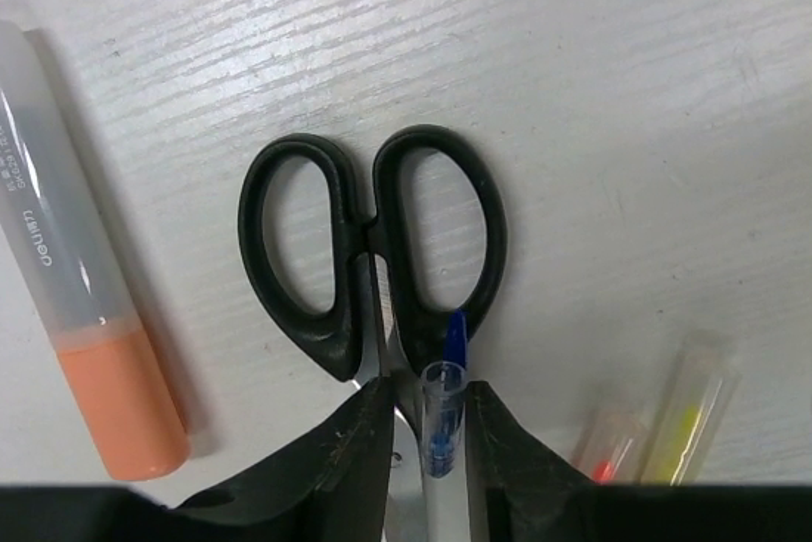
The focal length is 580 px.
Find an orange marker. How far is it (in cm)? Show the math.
Location: (33, 175)
Edge pixels: (20, 269), (105, 235)
Apparent size = √((105 - 20)² + (269 - 235)²) = 92 px
Real size ≈ 2.2 cm
Distance from the camera = focal length · real size / apparent size = 580 · 2.2 / 92 = 13.9 cm
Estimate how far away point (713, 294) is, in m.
0.14
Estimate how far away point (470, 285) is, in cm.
14.4
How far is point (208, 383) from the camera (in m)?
0.16
